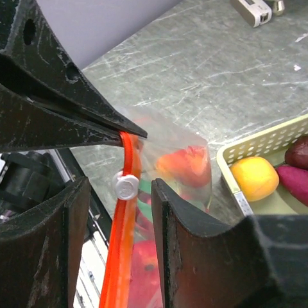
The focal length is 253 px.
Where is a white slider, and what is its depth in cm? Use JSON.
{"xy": [126, 186], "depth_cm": 14.8}
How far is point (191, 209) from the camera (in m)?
0.10
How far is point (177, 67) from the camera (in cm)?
53.1
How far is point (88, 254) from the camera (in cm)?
41.1
